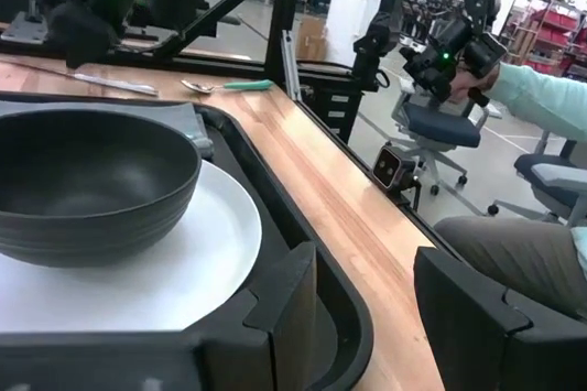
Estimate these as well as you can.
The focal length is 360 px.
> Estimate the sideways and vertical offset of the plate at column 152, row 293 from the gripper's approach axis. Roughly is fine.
14 centimeters left / 10 centimeters down.
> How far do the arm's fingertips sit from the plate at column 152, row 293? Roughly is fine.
21 centimeters.
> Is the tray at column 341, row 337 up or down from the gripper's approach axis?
Down.
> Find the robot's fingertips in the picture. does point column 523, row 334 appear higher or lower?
Lower.
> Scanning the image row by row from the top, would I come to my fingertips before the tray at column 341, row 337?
Yes.
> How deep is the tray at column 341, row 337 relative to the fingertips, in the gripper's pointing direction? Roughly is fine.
13 centimeters.
